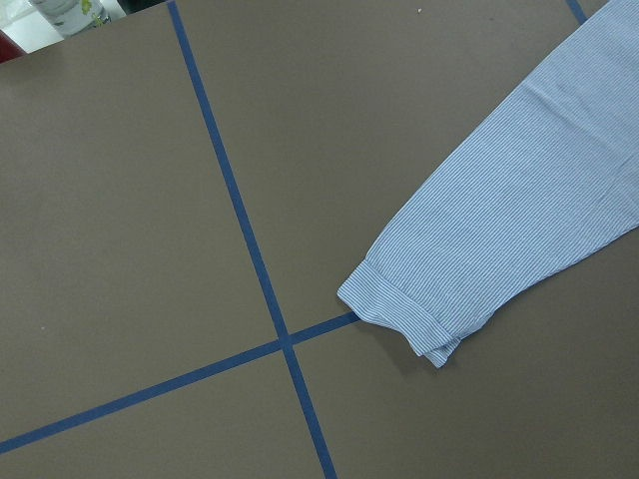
In camera coordinates, the surface at column 596, row 451 has a depth of 15.6 in.
The z-distance from the camera to the surface at column 534, row 279 is 16.8 in.
A straight line from the surface at column 604, row 377 to the surface at column 42, row 199 would be 22.4 in long.
From the lens, the surface at column 136, row 136 is about 19.3 in away.
From the viewpoint of this photo, the surface at column 42, row 199 is 18.9 in away.
The camera is separated from the surface at column 346, row 451 by 16.2 in.
The image puts the surface at column 604, row 377 at a depth of 16.1 in.
